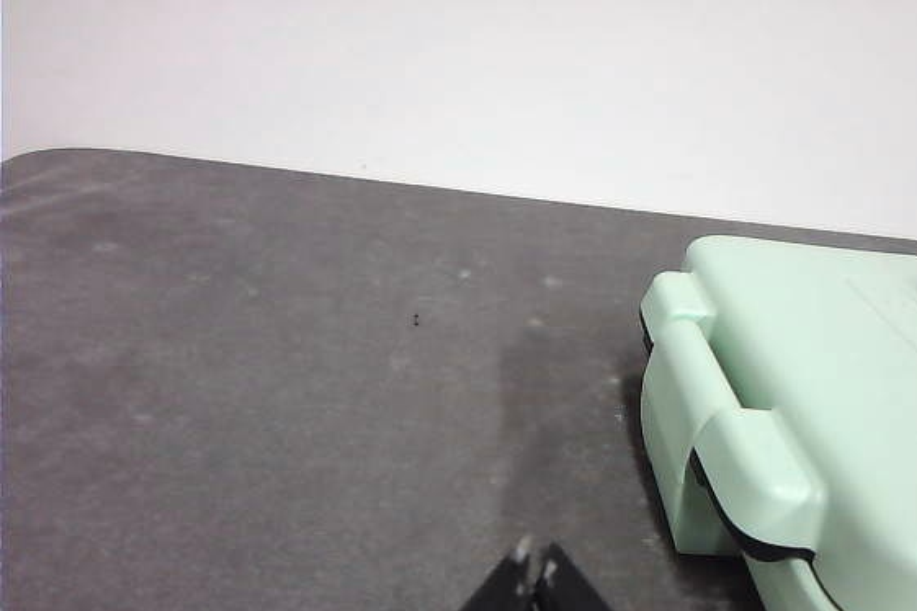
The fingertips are 12.1 centimeters off the tabletop.
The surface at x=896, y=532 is 8.4 centimeters above the tabletop.
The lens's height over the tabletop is 21.0 centimeters.
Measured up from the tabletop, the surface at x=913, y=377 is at 8.7 centimeters.
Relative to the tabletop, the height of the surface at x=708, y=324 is 7.3 centimeters.
